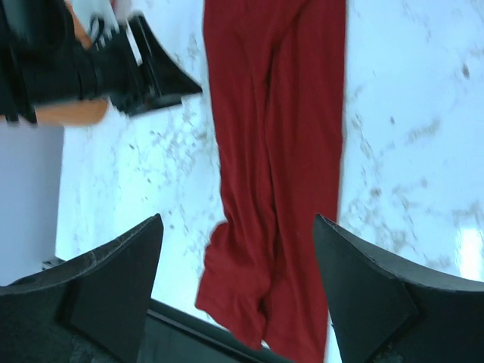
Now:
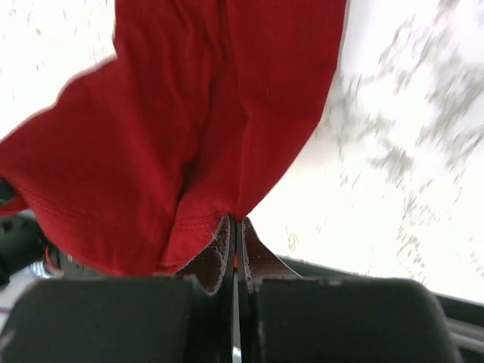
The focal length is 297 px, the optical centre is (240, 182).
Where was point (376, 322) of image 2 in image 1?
on the gripper
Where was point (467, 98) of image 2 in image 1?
[395, 249]
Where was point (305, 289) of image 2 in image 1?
on the gripper
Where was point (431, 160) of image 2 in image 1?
hidden
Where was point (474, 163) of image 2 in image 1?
hidden
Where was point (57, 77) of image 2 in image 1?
[153, 207]
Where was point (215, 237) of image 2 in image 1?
on the gripper
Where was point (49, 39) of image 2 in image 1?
[154, 185]
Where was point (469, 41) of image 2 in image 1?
[389, 216]
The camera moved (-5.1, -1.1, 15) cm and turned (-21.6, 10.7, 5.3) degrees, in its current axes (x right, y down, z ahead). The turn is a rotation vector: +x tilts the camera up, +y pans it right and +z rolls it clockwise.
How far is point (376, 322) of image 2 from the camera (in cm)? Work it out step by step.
Match in image 1: it moves with the camera, so can't triangulate
Depth by eye: about 3.1 cm
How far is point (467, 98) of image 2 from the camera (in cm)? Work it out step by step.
Match in image 1: (395, 249)
Lens distortion: small
With the camera's turn undone = (395, 249) rotated by (21.6, -10.7, -5.3) degrees = (329, 124)
Parallax in x = 329 - 467 = -138 px
Pixels from centre = 329 - 240 = 89 px
Depth = (focal length * move right - pixels from centre * move ahead) / parallax = (297 * (-5.1) - 89 * 15) / (-138) = (-1514.7 - 1335) / (-138) = -2849.7 / (-138) = 20.6 cm
